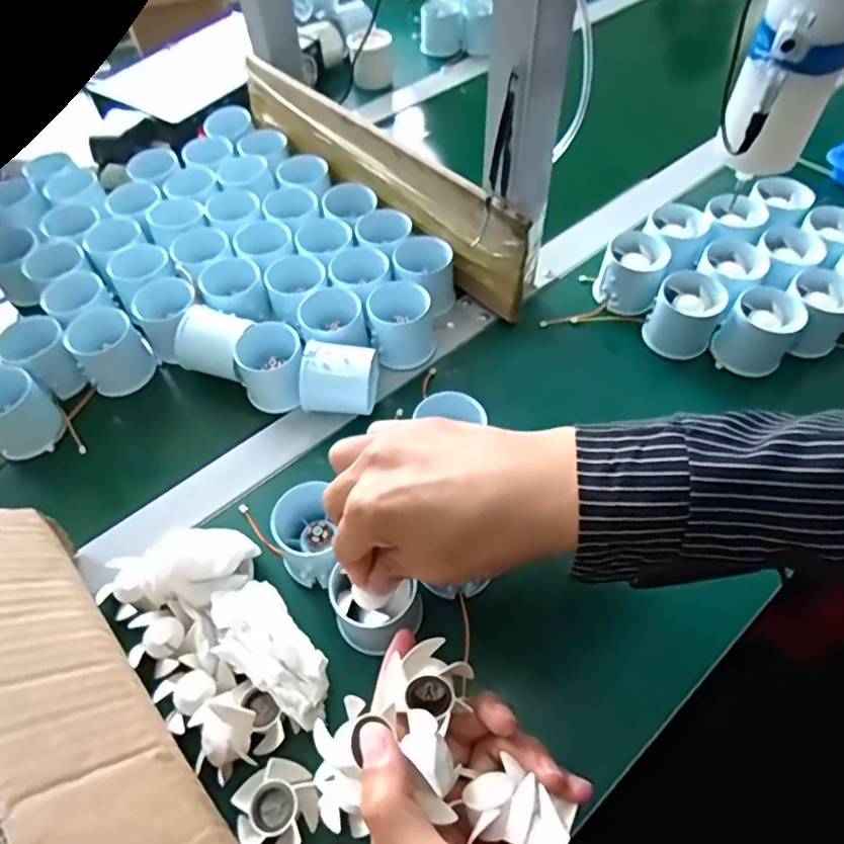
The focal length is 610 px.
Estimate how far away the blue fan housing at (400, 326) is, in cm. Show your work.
Opposite edges: (400, 280), (400, 371)
Physical size ≈ 7.5 cm
Apparent size = 371 - 280 = 91 px
Distance = focal length * physical size / apparent size = 610 * 7.5 / 91 = 50.3 cm
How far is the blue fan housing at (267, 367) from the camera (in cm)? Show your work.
Opposite edges: (269, 321), (268, 414)
Physical size ≈ 7.4 cm
Apparent size = sqrt((269 - 268)^2 + (414 - 321)^2) = 93 px
Distance = focal length * physical size / apparent size = 610 * 7.4 / 93 = 48.5 cm
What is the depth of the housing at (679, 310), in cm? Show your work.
Opposite edges: (703, 274), (664, 357)
Physical size ≈ 7.6 cm
Apparent size = sqrt((703 - 664)^2 + (357 - 274)^2) = 92 px
Distance = focal length * physical size / apparent size = 610 * 7.6 / 92 = 50.4 cm
